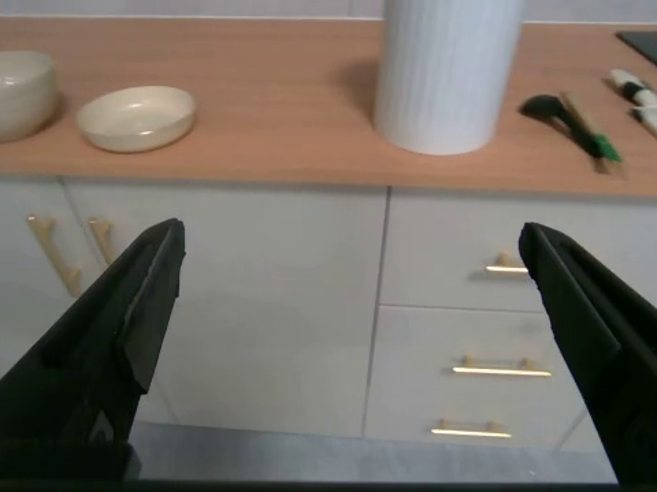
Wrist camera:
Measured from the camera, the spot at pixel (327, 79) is 60.9 cm away.
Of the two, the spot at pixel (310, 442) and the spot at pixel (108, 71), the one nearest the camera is the spot at pixel (108, 71).
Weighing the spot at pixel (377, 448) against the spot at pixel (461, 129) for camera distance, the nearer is the spot at pixel (461, 129).
